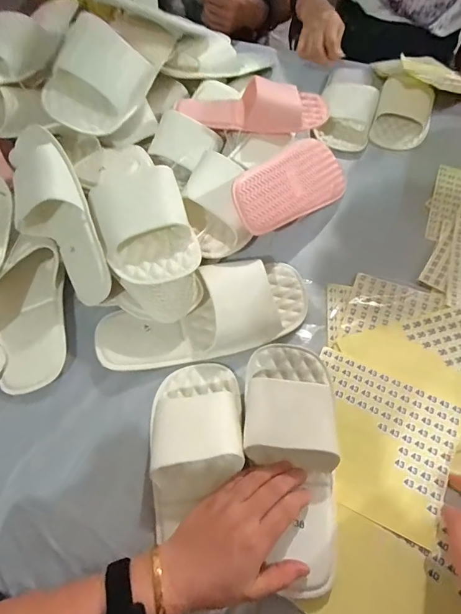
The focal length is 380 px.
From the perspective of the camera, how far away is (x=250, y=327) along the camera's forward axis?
0.46 meters

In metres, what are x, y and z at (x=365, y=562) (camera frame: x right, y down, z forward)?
(0.133, 0.253, 0.375)

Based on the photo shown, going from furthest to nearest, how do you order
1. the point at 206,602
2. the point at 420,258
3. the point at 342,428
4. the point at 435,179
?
the point at 435,179 > the point at 420,258 > the point at 342,428 > the point at 206,602

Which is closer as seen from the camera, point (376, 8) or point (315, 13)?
point (315, 13)

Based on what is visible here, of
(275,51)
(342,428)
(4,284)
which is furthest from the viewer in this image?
(275,51)

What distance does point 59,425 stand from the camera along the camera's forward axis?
0.45 metres

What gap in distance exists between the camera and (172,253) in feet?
1.50

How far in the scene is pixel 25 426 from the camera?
0.44m

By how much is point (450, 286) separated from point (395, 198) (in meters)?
0.17

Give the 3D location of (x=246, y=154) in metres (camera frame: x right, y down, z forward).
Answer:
(0.025, -0.233, 0.577)

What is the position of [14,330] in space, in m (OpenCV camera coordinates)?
(-0.274, 0.030, 0.483)

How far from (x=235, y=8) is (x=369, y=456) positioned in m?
0.87

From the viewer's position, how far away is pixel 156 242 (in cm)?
45.9

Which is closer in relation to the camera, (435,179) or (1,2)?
(435,179)

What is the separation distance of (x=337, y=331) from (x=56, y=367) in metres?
0.35

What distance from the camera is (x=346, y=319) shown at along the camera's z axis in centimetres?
49.2

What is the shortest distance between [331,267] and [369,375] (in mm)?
158

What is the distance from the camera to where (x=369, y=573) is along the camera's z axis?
371mm

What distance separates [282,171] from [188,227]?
152 millimetres

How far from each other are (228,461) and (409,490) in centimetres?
19.1

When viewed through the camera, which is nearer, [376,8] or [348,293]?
[348,293]

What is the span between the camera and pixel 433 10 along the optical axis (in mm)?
753

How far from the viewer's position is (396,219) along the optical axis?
1.885 feet
